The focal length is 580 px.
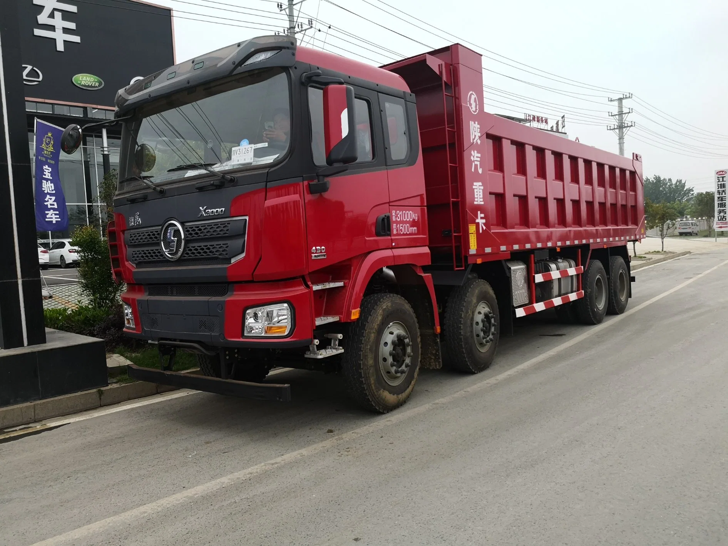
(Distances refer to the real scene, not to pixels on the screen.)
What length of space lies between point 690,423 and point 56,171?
8.27 m

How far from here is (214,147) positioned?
4629 mm

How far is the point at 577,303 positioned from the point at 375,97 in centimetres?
594

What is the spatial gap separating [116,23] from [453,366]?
24.6m

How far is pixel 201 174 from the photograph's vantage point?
4559 millimetres

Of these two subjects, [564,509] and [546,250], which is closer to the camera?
[564,509]

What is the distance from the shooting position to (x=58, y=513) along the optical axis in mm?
3545

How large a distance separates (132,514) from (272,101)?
117 inches

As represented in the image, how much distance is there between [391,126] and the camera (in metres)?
5.30

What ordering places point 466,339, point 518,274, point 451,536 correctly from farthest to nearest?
point 518,274
point 466,339
point 451,536

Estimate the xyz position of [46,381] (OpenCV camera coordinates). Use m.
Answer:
(-3.11, 1.06, 5.71)

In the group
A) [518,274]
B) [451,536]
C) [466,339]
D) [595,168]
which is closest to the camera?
[451,536]

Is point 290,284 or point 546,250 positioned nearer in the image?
point 290,284

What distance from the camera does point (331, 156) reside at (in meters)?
4.30

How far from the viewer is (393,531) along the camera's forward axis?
3.10 meters

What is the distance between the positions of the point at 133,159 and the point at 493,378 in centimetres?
429

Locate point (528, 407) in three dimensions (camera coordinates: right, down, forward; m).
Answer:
(1.48, 1.21, 5.23)

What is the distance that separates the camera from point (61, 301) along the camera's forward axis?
1286 cm

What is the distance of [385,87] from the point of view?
5305 mm

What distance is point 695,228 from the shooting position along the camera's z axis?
58094 mm

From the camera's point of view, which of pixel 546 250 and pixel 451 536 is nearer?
pixel 451 536

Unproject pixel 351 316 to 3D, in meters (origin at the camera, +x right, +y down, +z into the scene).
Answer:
(-0.10, 0.34, 4.58)

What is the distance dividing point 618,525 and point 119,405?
15.8ft
